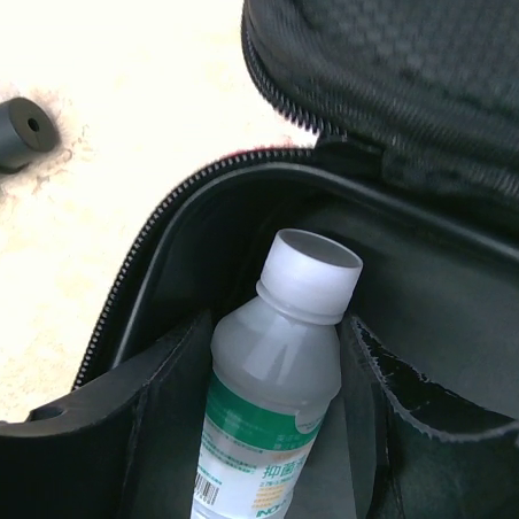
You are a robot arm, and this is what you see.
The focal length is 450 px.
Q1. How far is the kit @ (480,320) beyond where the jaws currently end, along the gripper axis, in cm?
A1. 0.8 cm

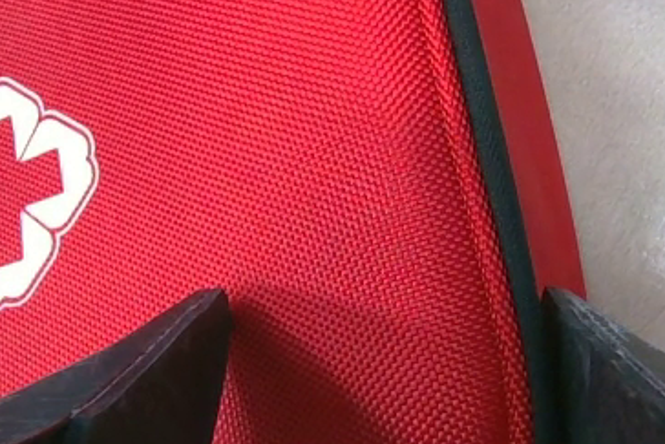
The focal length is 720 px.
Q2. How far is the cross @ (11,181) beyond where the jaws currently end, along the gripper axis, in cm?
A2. 4.0 cm

